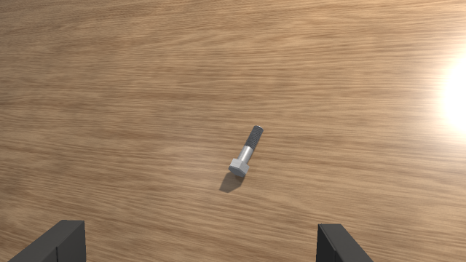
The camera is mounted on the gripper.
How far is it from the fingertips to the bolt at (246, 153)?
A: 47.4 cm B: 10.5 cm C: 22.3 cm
B
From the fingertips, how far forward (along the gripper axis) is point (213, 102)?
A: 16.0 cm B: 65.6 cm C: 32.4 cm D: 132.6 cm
A
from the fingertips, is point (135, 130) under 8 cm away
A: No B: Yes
A
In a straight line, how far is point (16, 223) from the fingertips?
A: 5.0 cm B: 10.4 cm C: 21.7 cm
C
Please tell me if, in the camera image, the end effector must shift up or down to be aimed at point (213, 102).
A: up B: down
A
